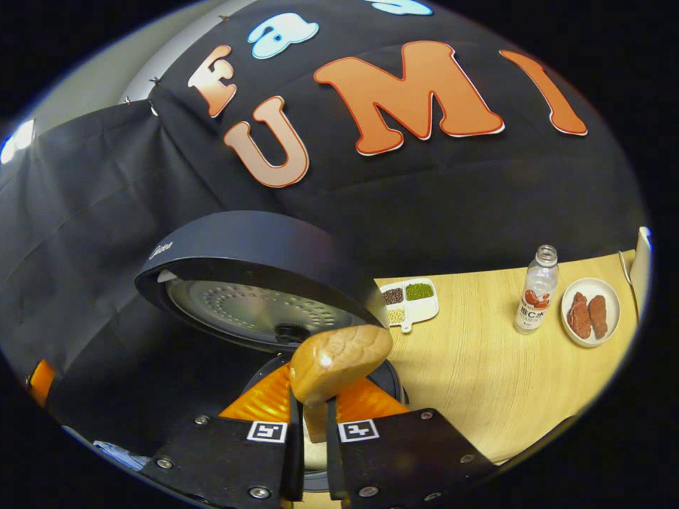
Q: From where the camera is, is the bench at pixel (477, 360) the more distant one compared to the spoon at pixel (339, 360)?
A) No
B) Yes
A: B
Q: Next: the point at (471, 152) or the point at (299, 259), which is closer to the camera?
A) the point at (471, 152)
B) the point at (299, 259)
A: B
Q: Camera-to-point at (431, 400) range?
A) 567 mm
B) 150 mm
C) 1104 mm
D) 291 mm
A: D
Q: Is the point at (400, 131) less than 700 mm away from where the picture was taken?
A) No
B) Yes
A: B
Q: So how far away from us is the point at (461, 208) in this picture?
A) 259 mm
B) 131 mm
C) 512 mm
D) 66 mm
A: C
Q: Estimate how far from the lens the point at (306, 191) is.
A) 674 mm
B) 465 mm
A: A
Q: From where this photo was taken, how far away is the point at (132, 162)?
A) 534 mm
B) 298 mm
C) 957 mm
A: A
